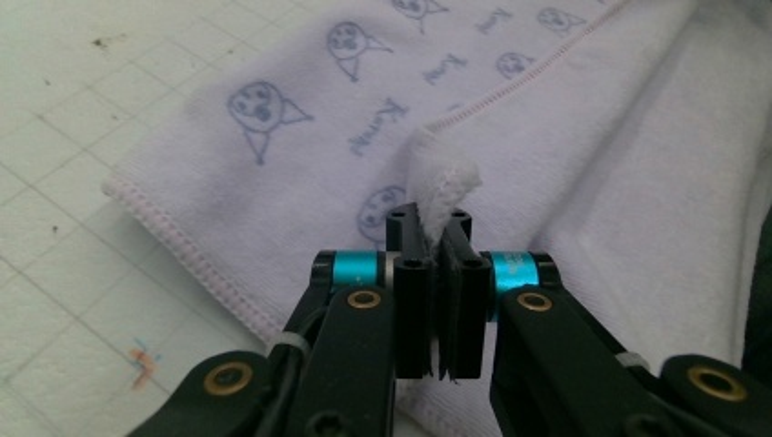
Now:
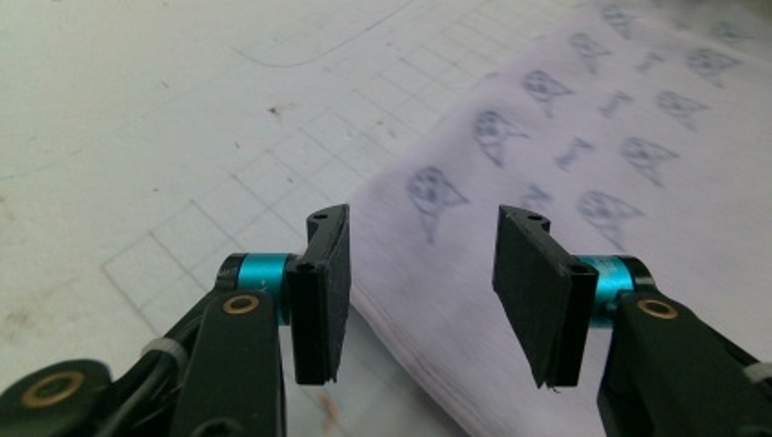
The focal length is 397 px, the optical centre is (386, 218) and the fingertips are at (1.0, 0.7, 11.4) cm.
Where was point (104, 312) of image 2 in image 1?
out of view
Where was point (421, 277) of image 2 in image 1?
[243, 199]
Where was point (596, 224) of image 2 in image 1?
[458, 138]
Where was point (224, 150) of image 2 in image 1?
[30, 88]
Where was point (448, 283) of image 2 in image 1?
[279, 204]
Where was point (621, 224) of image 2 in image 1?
[485, 137]
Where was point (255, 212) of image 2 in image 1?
[66, 155]
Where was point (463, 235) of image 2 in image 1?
[302, 154]
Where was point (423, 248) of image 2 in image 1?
[247, 168]
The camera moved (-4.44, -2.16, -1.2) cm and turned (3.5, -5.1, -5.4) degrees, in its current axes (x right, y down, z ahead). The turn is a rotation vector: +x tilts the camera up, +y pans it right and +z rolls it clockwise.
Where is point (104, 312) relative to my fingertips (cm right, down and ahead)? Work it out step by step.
Same point in image 1: out of view, so can't triangulate
Depth by eye ≈ 13.4 cm
Right of the camera = (x − centre x) × depth / focal length = (104 − 386) × 13.4 / 397 = -9.5 cm
Down from the camera = (y − centre y) × depth / focal length = (312 − 218) × 13.4 / 397 = 3.2 cm
From the fingertips = (right, down, depth) − fingertips = (-9.5, 3.2, 13.4) − (1.0, 0.7, 11.4) = (-10.5, 2.5, 2.0) cm
Between the fingers? no
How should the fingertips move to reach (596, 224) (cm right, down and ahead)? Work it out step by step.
Same point in image 1: (458, 138)
Lens distortion: small
Corrected for the turn = (458, 138) rotated by (-3.5, 5.1, 5.4) degrees = (500, 170)
Parallax in x = 500 − 596 = -96 px
Pixels from centre = 500 − 386 = 114 px
Depth = (focal length × move right − pixels from centre × move ahead) / parallax = (397 × (-4.44) − 114 × (-1.2)) / (-96) = (-1762.68 − (-136.8)) / (-96) = -1625.88 / (-96) = 16.9 cm
Right of the camera = (x − centre x) × depth / focal length = (596 − 386) × 16.9 / 397 = 8.9 cm
Down from the camera = (y − centre y) × depth / focal length = (224 − 218) × 16.9 / 397 = 0.3 cm
From the fingertips = (right, down, depth) − fingertips = (8.9, 0.3, 16.9) − (1.0, 0.7, 11.4) = (7.9, -0.4, 5.5) cm
Between the fingers? no
